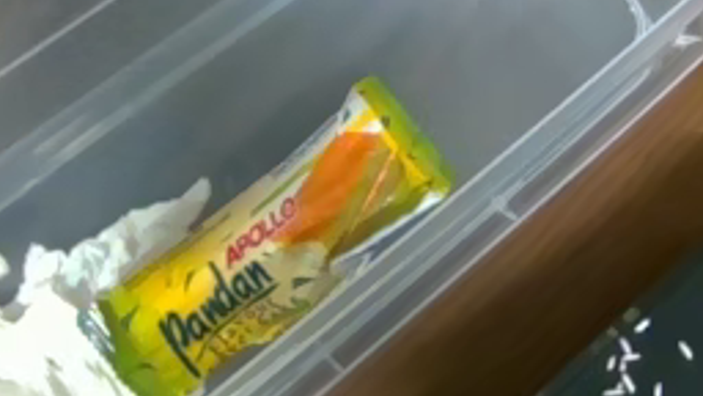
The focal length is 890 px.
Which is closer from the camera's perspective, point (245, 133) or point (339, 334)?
point (339, 334)

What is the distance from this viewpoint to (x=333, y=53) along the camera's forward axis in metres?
0.355

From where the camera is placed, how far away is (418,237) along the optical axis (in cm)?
25.2

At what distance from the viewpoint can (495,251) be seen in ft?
1.086

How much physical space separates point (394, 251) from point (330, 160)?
0.263 ft

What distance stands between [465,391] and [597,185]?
9.4cm

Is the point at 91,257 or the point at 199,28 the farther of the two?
the point at 199,28

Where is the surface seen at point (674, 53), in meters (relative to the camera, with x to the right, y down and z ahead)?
(0.131, -0.059, 0.355)

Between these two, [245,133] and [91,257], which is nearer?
[91,257]

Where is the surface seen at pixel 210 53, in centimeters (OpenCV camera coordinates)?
(-5.5, -5.7, 35.1)

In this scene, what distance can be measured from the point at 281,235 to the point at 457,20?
11.9 centimetres

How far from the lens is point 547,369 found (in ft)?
1.044

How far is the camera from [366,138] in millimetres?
325

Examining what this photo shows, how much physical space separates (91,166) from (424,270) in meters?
0.132

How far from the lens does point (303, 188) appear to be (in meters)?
0.316

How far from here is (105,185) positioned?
1.099ft

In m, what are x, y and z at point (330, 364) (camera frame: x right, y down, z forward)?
(-0.007, 0.057, 0.316)

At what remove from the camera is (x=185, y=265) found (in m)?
0.296

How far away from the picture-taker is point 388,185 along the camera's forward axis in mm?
323

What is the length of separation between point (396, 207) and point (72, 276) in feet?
0.367
